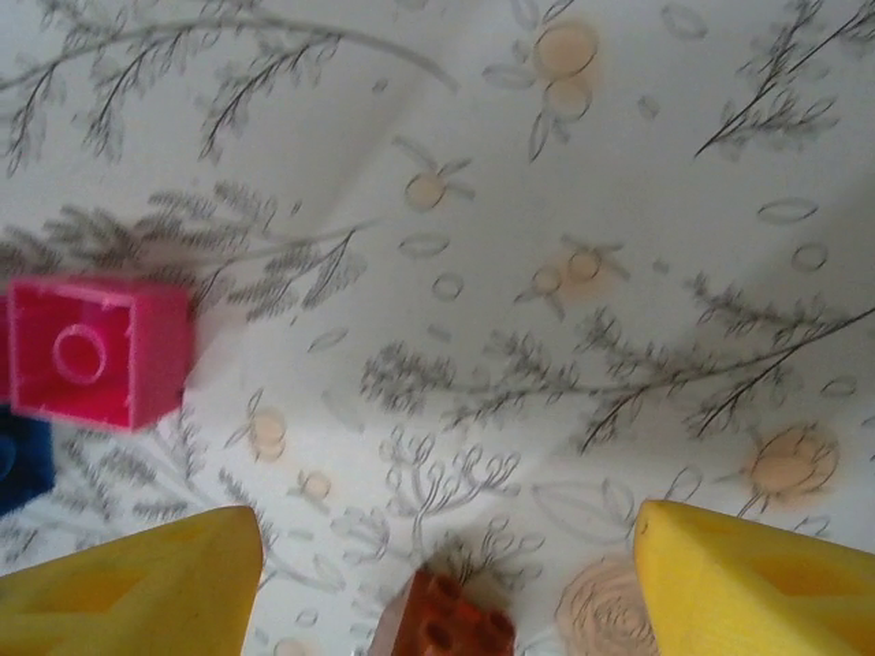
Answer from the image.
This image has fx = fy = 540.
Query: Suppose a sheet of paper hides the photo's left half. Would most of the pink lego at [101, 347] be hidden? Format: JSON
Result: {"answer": "yes"}
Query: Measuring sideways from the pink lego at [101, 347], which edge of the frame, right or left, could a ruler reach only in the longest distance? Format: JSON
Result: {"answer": "right"}
